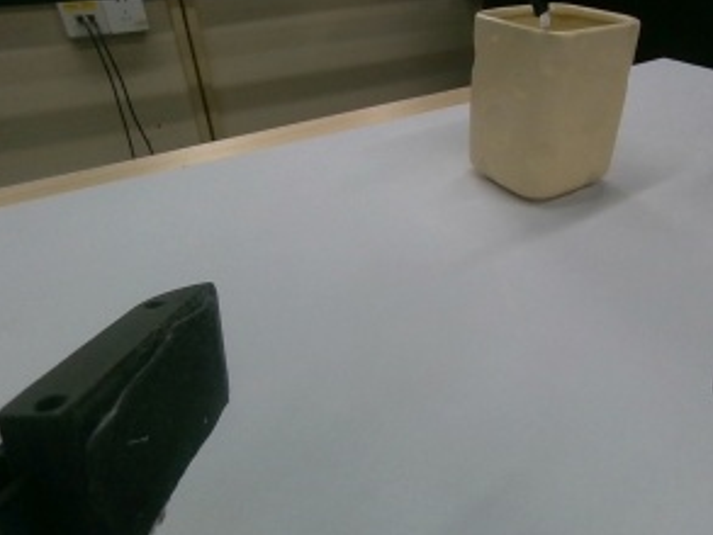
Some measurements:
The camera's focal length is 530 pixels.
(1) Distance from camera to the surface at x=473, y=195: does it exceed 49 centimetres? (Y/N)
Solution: N
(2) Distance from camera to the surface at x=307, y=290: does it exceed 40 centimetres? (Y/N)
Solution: N
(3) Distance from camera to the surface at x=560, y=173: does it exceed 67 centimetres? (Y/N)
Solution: N
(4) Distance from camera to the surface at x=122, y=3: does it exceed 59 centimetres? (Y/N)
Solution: Y
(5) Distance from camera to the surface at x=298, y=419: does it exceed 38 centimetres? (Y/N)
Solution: N
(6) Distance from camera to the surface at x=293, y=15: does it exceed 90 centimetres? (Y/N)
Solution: Y
